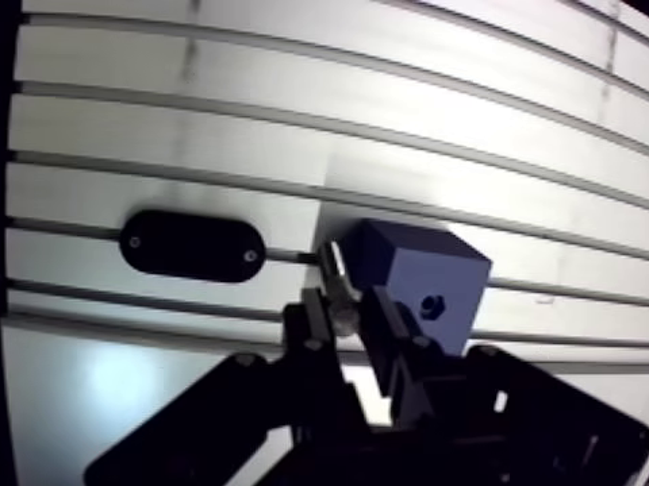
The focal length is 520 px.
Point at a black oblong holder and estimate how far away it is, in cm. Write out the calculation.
Position in the image: (194, 246)
Endpoints: (118, 237), (265, 255)
Apparent span = √((265 − 118)² + (255 − 237)²) = 148 px
Real span ≈ 10.5 cm
Depth = focal length × real span ÷ apparent span = 520 × 10.5 ÷ 148 = 36.9 cm
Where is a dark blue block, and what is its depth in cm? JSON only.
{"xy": [427, 277], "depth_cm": 32.0}
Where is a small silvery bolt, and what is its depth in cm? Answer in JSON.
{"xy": [335, 274], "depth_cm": 18.7}
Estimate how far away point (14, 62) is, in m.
0.317
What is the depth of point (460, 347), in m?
0.341
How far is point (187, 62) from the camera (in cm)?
32.9
